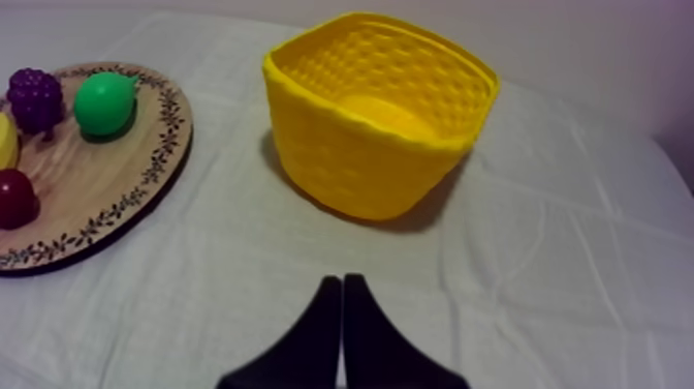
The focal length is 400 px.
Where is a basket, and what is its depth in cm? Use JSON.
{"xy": [351, 155], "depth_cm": 29.0}
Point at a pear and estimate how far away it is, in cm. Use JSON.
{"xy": [104, 102], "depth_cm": 31.5}
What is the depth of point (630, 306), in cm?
34.6
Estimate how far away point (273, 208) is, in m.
0.336
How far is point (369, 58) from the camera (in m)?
0.447
